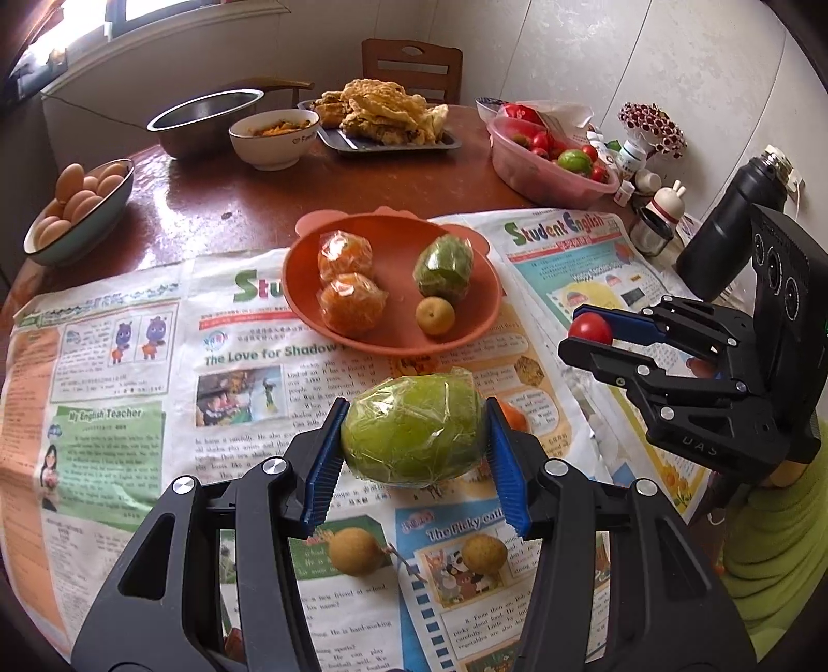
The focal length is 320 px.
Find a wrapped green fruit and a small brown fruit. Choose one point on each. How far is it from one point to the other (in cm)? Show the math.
Wrapped green fruit: pixel (446, 266), depth ≈ 20.8 cm
Small brown fruit: pixel (434, 315), depth ≈ 20.6 cm
Difference across the image ≈ 3.3 cm
Depth difference = 20.8 − 20.6 = 0.2 cm
Total distance = √(difference across the image² + depth difference²) = √(3.3² + 0.2²) = 3.3 cm
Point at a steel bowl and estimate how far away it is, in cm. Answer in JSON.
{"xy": [208, 120], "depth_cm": 27.4}
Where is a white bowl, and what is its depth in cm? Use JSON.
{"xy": [270, 137], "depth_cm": 27.2}
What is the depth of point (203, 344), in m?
0.185
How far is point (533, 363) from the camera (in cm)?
22.8
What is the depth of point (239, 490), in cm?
6.4
